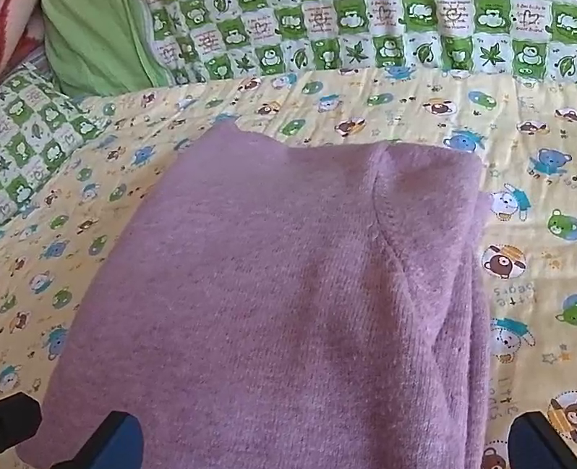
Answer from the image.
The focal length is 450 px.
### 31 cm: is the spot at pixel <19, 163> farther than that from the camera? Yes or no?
Yes

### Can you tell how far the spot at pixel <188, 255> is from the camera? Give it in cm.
24.6 cm

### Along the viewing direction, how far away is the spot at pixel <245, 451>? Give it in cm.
16.7 cm

